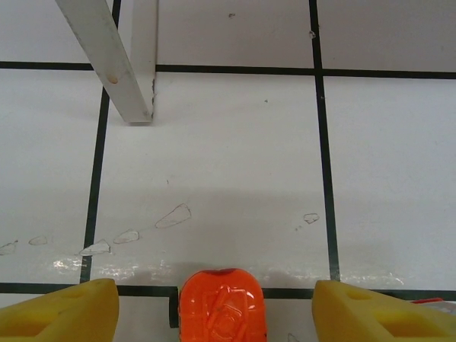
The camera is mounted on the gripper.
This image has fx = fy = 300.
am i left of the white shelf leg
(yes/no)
No

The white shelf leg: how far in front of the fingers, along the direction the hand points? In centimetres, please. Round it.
2 centimetres

